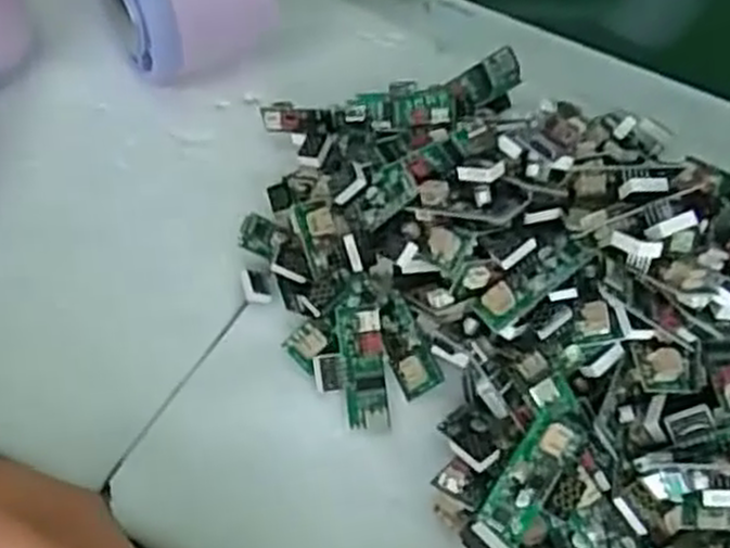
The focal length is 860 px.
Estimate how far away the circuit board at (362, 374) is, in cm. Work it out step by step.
Opposite edges: (357, 304), (370, 430)
Physical size: about 4.0 cm
Size in pixels = sqrt((370 - 357)^2 + (430 - 304)^2) = 127 px
Depth = focal length * physical size / size in pixels = 860 * 4.0 / 127 = 27.1 cm
